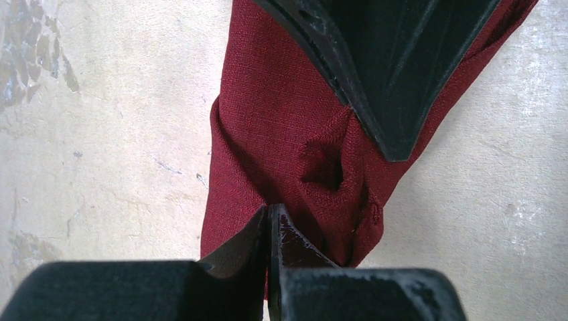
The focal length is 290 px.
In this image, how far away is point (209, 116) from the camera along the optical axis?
0.191m

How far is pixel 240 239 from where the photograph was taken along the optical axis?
9.8 cm

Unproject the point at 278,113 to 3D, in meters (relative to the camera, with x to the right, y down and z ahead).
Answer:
(-0.006, -0.028, 0.160)

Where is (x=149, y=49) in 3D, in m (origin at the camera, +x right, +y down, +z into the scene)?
(-0.099, -0.082, 0.204)

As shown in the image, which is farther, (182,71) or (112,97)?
(112,97)

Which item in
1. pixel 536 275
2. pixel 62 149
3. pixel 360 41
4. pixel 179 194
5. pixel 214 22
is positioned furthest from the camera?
pixel 62 149

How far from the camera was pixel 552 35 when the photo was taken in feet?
0.409

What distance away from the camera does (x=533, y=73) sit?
0.420 feet

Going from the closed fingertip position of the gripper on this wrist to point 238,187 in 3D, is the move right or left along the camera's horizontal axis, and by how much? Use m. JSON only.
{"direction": "left", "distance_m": 0.020}

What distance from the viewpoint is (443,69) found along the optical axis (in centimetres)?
10.8

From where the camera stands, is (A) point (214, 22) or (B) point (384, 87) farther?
(A) point (214, 22)

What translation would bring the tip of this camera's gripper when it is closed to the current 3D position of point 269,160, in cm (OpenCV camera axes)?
(-0.3, -2.7, 1.5)

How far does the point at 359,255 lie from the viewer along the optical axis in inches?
5.45

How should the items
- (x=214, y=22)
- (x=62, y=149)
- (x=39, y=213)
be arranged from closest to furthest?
(x=214, y=22), (x=62, y=149), (x=39, y=213)

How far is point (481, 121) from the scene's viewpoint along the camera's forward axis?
5.37 inches

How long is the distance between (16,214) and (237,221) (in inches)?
10.63

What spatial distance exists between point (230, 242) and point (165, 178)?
136 mm

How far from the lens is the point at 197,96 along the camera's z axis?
0.193 metres

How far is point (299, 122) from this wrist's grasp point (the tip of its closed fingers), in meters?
0.051

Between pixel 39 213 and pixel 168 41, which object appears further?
pixel 39 213

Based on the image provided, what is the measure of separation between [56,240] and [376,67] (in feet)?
1.026

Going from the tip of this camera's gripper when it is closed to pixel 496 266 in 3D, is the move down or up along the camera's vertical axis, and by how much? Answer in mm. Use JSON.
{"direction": "down", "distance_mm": 26}

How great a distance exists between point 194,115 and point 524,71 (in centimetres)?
18.3

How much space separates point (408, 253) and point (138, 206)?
0.638 ft

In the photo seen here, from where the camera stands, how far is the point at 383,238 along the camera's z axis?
6.23 inches

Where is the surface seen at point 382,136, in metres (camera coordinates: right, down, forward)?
(0.040, -0.011, 0.120)

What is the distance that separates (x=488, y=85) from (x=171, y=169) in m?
0.197
